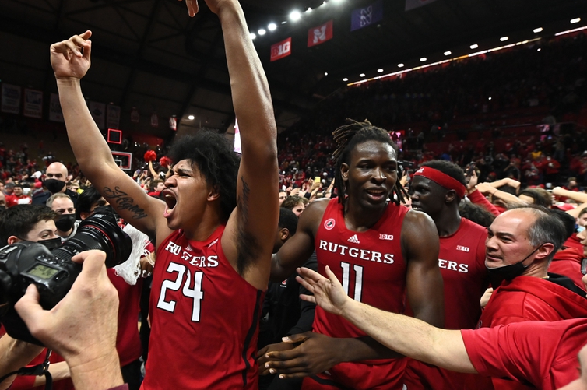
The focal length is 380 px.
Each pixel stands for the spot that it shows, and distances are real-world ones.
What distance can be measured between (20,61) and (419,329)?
20.8m

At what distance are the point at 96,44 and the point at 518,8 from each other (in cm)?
1798

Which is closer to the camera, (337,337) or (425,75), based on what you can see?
(337,337)

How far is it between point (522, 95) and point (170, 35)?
55.8 feet

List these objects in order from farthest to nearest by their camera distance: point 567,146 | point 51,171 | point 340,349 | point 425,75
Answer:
point 425,75
point 567,146
point 51,171
point 340,349

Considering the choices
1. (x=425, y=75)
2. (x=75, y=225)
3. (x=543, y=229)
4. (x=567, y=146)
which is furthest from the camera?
(x=425, y=75)

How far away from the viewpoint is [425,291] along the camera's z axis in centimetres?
207

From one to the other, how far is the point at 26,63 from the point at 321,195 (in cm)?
1673

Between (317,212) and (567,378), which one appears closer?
(567,378)

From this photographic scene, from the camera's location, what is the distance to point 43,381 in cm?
189

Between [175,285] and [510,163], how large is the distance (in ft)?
46.7

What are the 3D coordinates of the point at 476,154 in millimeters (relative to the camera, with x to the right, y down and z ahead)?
(7305, -1644, 16502)

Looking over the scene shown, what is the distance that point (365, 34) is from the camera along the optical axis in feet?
63.7

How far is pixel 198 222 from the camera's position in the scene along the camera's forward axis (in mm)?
1794

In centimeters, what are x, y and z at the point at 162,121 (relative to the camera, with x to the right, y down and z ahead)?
(-799, -446, 2234)

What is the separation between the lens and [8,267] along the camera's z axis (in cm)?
85

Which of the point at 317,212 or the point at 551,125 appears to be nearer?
the point at 317,212

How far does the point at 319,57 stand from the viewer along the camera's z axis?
22.4m

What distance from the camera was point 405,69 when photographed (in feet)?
77.4

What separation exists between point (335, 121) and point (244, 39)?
24.8m

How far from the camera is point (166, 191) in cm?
177

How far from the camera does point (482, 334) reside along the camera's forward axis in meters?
1.72

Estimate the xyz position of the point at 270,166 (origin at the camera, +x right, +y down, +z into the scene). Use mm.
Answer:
(-95, -106, 1448)
